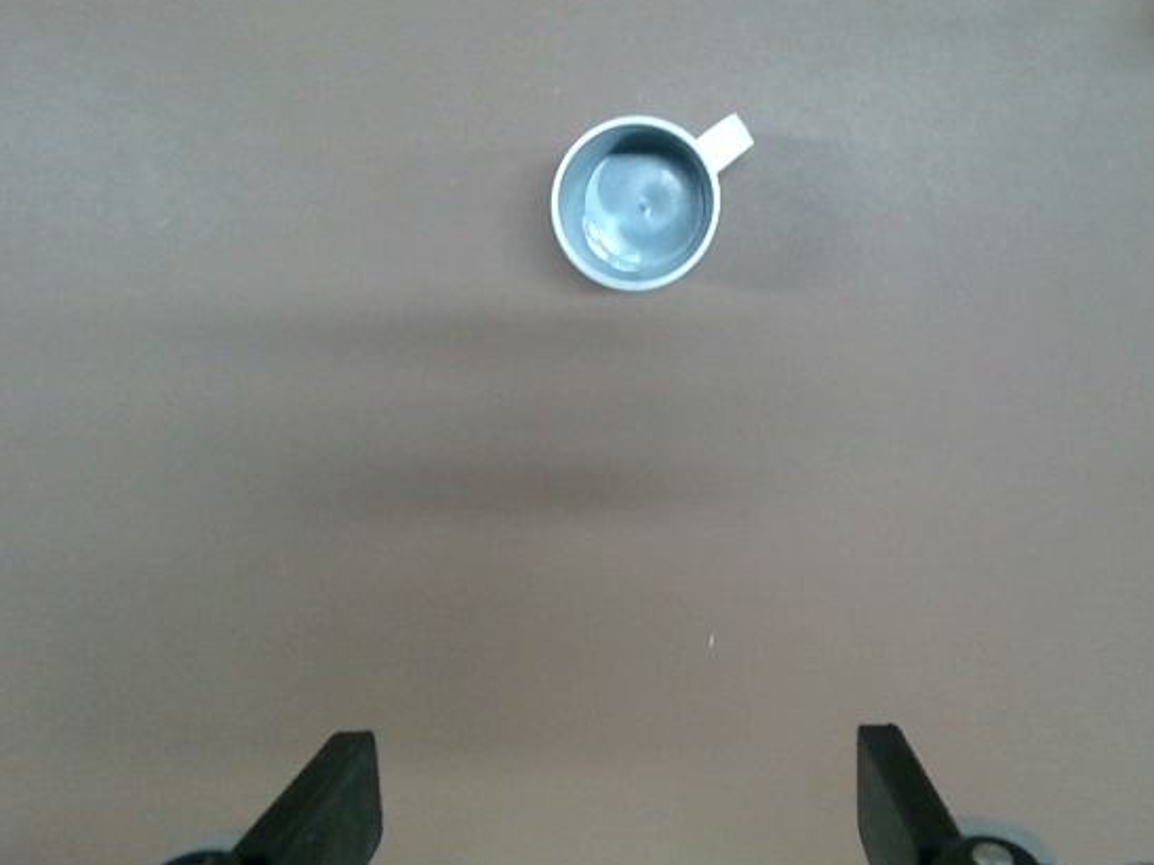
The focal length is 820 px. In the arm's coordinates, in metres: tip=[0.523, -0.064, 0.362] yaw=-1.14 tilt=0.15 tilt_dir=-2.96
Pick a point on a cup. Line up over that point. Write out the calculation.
Cup: pixel (634, 186)
Where the gripper would land: (672, 386)
Gap right in the picture ~ -0.021 m
Gap up in the picture ~ 0.124 m
Picture right, in the arm's axes = (cos(yaw), sin(yaw)) = (cos(-1.14), sin(-1.14)) = (0.418, -0.909)
Picture up, in the arm's axes = (-sin(yaw), cos(yaw)) = (0.909, 0.418)
Move = gap right * picture right + gap up * picture up = -0.021 * (0.418, -0.909) + 0.124 * (0.909, 0.418) = (0.104, 0.071) m
New position = tip + move = (0.523, -0.064) + (0.104, 0.071) = (0.627, 0.007) m
Distance to move = sqrt(0.104**2 + 0.071**2) = 0.126 m
Already lined up (within 0.02 m)? 0.126 >= 0.02, so no
